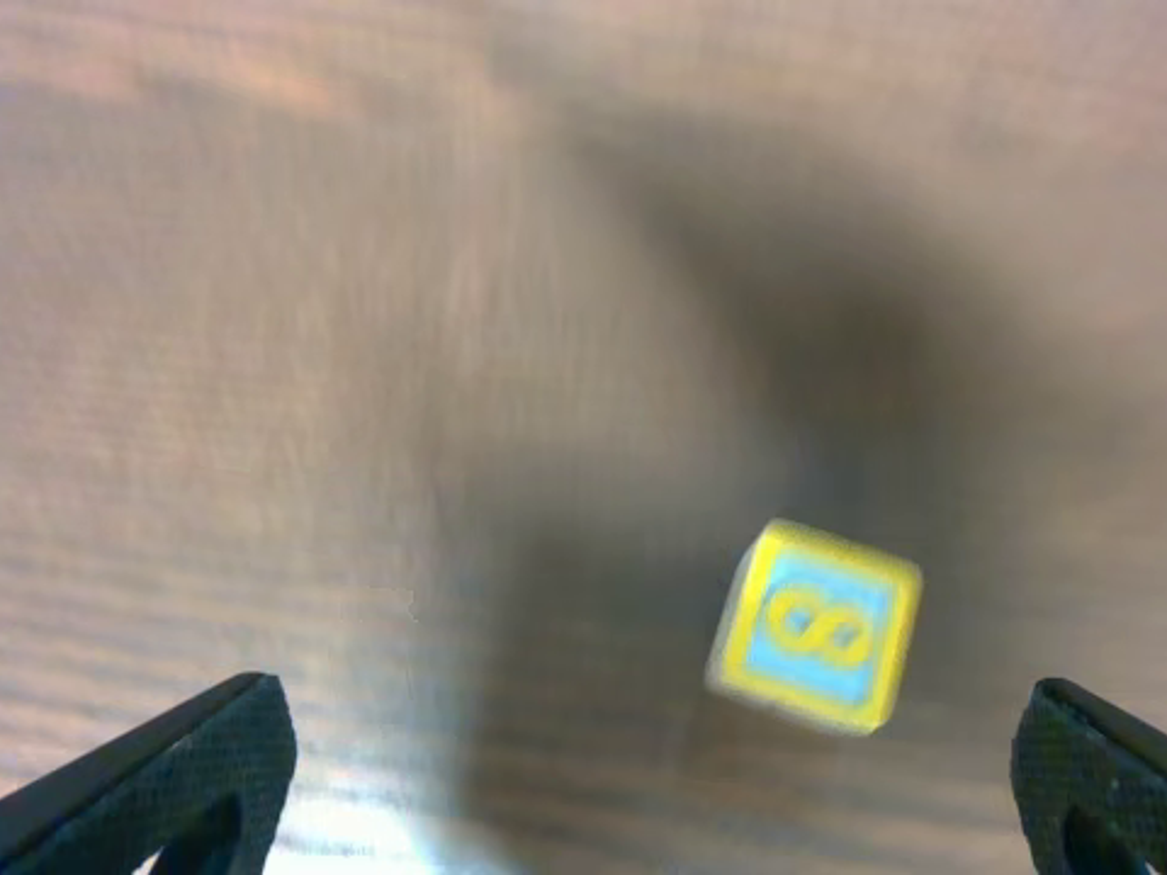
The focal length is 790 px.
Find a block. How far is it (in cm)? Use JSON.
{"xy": [825, 594], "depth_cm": 14.9}
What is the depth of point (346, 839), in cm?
16.0
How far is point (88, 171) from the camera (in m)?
0.210
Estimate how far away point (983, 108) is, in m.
0.228
